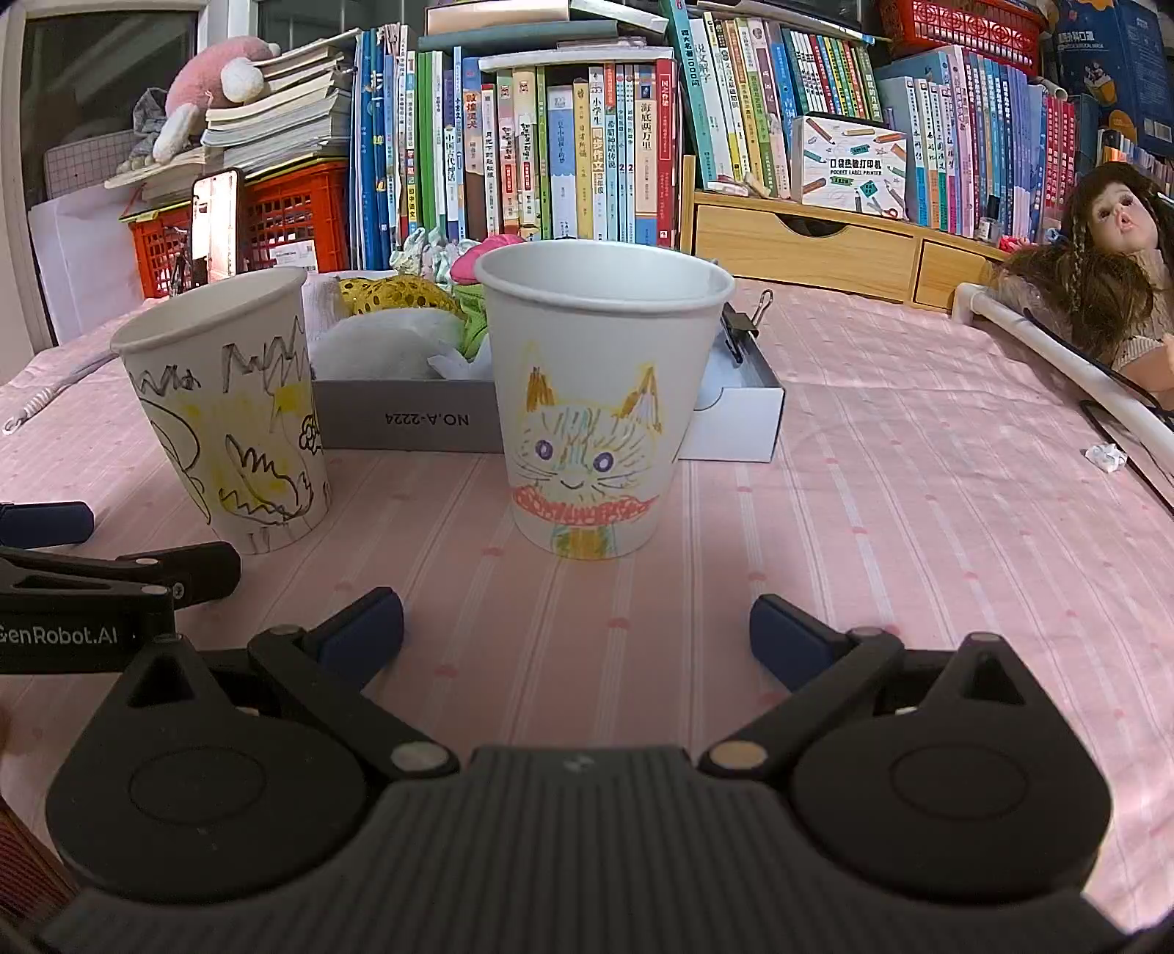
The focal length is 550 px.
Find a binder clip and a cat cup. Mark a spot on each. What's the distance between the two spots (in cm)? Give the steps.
Binder clip: at (742, 323), depth ~ 27.7 cm
Cat cup: at (595, 397), depth ~ 13.9 cm
Gap across the image ~ 10.1 cm
Depth gap = 27.7 - 13.9 = 13.8 cm
Total distance = sqrt(gap across the image**2 + depth gap**2) = sqrt(10.1**2 + 13.8**2) = 17.1 cm
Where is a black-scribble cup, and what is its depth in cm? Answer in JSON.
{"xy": [228, 412], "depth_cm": 14.2}
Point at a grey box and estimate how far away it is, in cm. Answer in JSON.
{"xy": [412, 419], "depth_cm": 21.9}
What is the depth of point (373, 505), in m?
0.197
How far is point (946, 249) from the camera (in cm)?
44.2
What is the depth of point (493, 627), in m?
0.151
